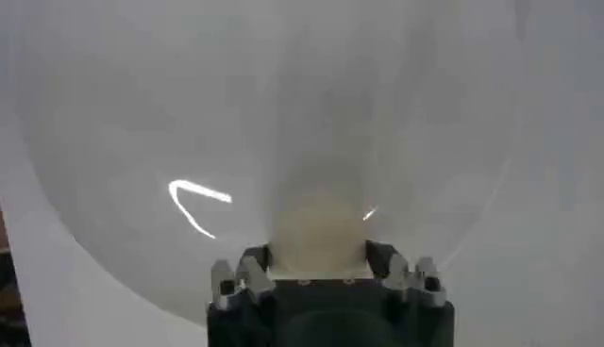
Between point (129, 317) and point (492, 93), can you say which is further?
point (129, 317)

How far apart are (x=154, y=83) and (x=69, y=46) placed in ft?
0.156

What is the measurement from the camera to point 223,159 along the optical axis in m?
0.217

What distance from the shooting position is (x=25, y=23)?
0.167 m

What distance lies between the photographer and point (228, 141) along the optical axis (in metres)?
0.214

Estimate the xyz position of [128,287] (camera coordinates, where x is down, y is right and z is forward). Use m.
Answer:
(0.076, -0.122, 0.212)

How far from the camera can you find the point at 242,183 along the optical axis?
223 millimetres

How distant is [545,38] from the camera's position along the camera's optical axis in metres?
0.215

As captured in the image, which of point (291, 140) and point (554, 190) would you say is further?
point (554, 190)

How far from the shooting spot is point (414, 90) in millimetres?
211

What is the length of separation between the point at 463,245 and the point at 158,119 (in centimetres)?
25.3

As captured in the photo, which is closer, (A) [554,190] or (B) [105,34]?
(B) [105,34]

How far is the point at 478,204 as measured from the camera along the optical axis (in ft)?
0.737

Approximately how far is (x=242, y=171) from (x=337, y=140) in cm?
7.1

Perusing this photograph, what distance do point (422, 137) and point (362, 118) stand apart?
0.046 meters

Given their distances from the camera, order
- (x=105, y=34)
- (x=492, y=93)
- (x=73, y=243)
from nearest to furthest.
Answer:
1. (x=105, y=34)
2. (x=492, y=93)
3. (x=73, y=243)

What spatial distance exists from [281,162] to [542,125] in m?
0.199

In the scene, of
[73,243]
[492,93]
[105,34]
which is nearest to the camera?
[105,34]

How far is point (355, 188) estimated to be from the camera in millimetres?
228

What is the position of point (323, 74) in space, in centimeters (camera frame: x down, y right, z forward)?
(-7.0, 1.3, 20.7)

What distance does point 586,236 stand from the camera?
0.258 m

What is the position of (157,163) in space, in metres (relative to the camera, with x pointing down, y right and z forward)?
(-0.010, -0.102, 0.212)
